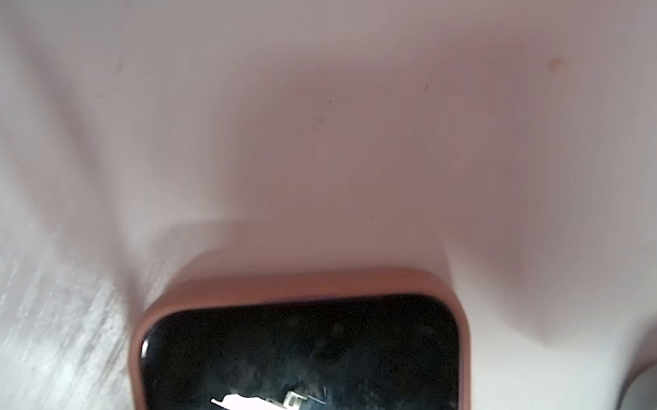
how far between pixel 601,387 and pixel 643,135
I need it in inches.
2.5 inches
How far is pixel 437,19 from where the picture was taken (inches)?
3.8 inches
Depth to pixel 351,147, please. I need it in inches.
4.0 inches
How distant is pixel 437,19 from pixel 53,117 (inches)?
3.4 inches
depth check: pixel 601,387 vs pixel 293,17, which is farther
pixel 601,387
